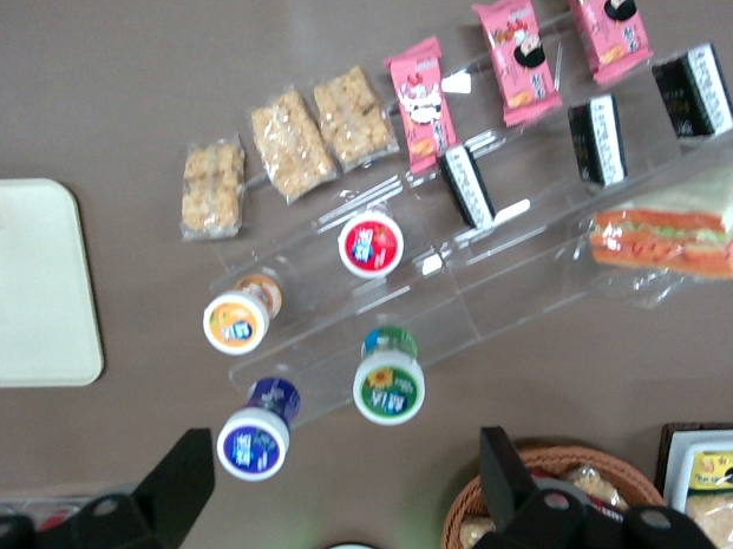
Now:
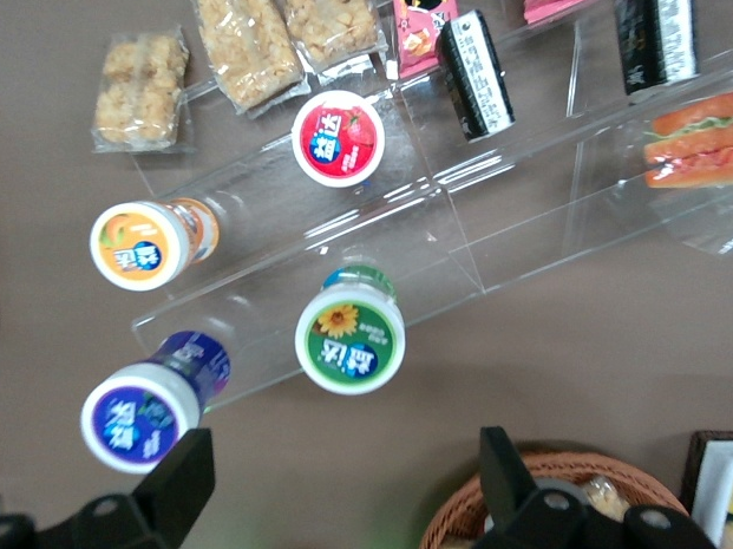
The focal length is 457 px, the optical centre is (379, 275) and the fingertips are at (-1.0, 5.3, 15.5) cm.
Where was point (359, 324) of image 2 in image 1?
[394, 379]
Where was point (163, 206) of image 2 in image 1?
[246, 289]
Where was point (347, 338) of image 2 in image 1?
[387, 388]
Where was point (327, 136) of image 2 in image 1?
[363, 244]
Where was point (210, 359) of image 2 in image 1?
[289, 398]
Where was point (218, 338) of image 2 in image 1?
[292, 381]
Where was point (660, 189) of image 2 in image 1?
[602, 264]
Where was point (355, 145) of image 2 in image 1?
[383, 248]
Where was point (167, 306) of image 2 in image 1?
[252, 359]
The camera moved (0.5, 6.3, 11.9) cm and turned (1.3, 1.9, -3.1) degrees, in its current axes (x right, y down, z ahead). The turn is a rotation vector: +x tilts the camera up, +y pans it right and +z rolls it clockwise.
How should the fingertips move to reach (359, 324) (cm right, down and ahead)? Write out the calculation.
Same point in image 1: (394, 379)
Lens distortion: small
Corrected for the turn = (394, 379) rotated by (-1.3, -1.9, 3.1) degrees = (373, 390)
Parallax in y = 390 - 324 = 66 px
Pixels from centre = 390 - 275 = 115 px
Depth = (focal length × move down - pixels from centre × move ahead) / parallax = (457 × 6.3 - 115 × 11.9) / 66 = (2879.1 - 1368.5) / 66 = 1510.6 / 66 = 22.9 cm
Right of the camera = (x - centre x) × depth / focal length = (359 - 379) × 22.9 / 457 = -1.0 cm
Down from the camera = (y - centre y) × depth / focal length = (324 - 275) × 22.9 / 457 = 2.5 cm
Offset = (right, down, depth) - fingertips = (-1.0, 2.5, 22.9) - (-1.0, 5.3, 15.5) = (0.0, -2.8, 7.4) cm
Between the fingers? no
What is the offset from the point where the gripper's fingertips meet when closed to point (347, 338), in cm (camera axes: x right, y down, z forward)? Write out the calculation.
Same point in image 1: (387, 388)
Lens distortion: small
Corrected for the turn = (387, 388) rotated by (-1.3, -1.9, 3.1) degrees = (365, 399)
Parallax in y = 399 - 338 = 61 px
Pixels from centre = 399 - 275 = 124 px
Depth = (focal length × move down - pixels from centre × move ahead) / parallax = (457 × 6.3 - 124 × 11.9) / 61 = (2879.1 - 1475.6) / 61 = 1403.5 / 61 = 23.0 cm
Right of the camera = (x - centre x) × depth / focal length = (347 - 379) × 23.0 / 457 = -1.6 cm
Down from the camera = (y - centre y) × depth / focal length = (338 - 275) × 23.0 / 457 = 3.2 cm
Offset = (right, down, depth) - fingertips = (-1.6, 3.2, 23.0) - (-1.0, 5.3, 15.5) = (-0.6, -2.1, 7.5) cm
Between the fingers? no
